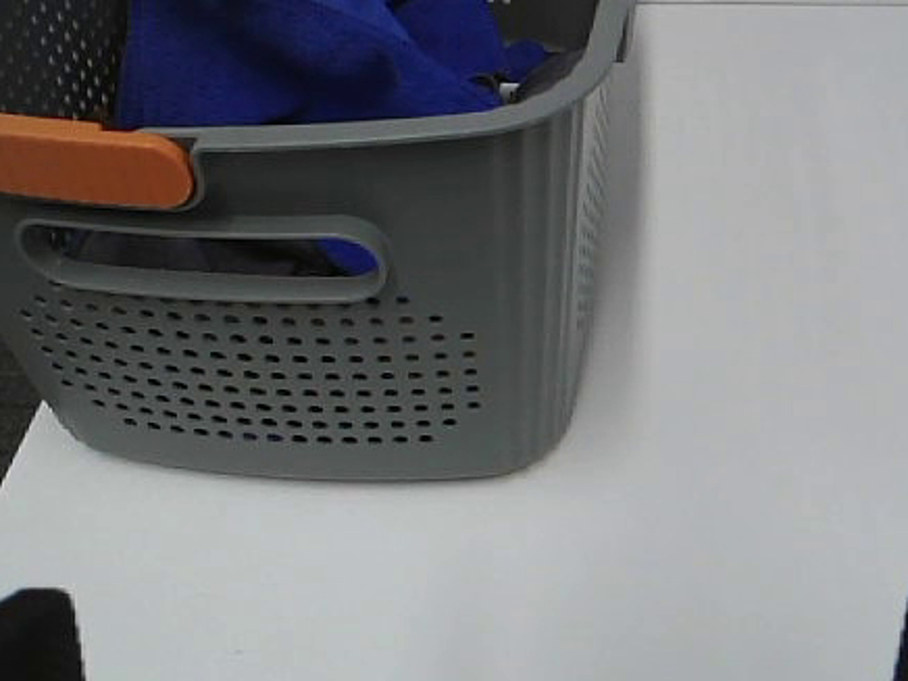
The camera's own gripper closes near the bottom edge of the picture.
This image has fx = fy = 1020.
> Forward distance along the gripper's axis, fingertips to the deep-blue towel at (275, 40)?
38.4cm.
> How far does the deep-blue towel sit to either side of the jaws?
Left by 8.9cm.
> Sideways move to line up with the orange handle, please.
Left by 13.7cm.
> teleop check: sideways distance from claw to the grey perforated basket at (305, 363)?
Left by 6.4cm.
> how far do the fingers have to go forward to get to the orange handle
20.4cm.
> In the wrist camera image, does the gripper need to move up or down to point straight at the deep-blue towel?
Up.
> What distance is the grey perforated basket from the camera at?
37.5cm.
